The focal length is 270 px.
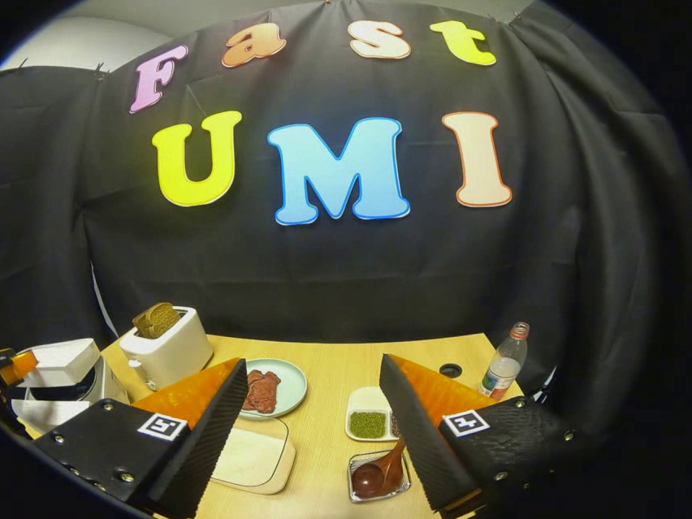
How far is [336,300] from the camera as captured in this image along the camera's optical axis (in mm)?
682

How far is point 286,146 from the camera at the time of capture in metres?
0.598

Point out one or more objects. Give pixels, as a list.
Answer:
- pale cutting board [253,458]
- water bottle [503,361]
- small metal tray [361,460]

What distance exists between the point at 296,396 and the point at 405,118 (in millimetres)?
784

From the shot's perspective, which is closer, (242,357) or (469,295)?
(242,357)

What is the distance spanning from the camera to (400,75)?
55.5cm

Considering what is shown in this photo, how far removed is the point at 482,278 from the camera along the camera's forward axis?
0.650 meters

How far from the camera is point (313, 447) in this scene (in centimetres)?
33.2

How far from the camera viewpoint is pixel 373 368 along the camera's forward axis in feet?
1.806

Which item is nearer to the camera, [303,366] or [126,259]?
[303,366]

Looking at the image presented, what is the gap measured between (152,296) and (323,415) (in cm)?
70.0

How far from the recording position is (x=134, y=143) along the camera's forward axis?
20.60 inches

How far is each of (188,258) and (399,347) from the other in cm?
65.5

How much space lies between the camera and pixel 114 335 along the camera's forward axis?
0.682 m

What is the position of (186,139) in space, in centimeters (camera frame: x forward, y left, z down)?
(58.4, 46.0, -40.8)

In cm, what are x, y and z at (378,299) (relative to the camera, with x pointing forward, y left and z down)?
(67.5, -8.8, 11.9)

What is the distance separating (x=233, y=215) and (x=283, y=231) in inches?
5.96
